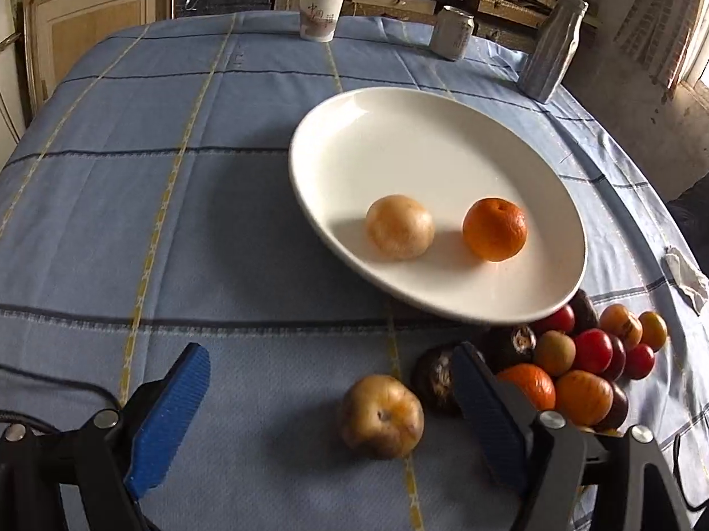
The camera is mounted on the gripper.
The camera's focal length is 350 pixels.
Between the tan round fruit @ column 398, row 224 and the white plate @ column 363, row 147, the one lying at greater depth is the white plate.
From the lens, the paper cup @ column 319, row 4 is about 42 cm away.
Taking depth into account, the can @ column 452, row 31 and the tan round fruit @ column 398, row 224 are 46 cm apart.
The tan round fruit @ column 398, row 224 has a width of 5 cm.
